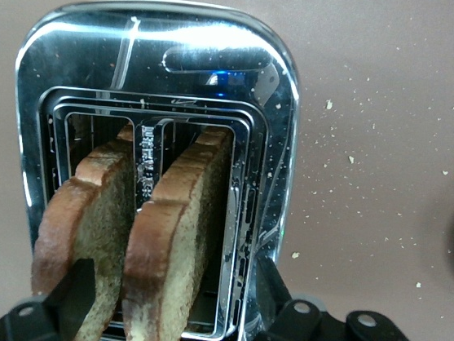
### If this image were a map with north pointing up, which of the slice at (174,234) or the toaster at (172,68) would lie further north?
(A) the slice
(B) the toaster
(B)

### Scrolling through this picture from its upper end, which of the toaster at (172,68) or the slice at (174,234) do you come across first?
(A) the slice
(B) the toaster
(B)

